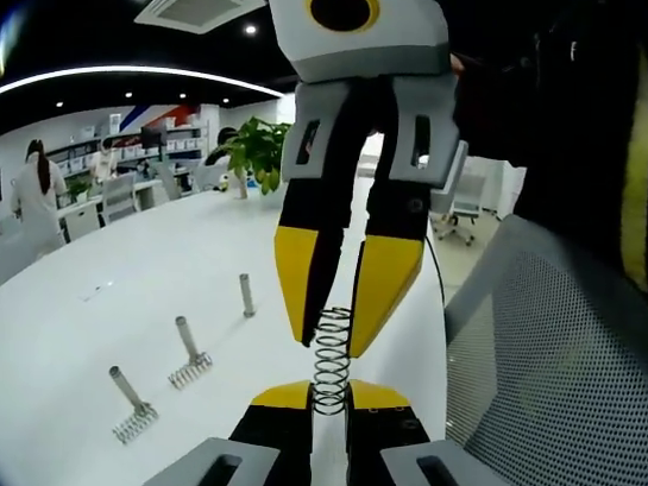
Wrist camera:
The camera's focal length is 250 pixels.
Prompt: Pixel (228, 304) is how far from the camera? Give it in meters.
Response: Approximately 0.33 m

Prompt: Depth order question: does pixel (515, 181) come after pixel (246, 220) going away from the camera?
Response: Yes

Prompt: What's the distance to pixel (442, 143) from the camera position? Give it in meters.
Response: Approximately 0.09 m

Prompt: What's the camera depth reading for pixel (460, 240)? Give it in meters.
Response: Approximately 3.18 m

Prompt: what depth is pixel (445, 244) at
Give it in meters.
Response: Approximately 3.03 m

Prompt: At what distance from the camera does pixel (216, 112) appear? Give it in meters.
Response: Approximately 5.87 m

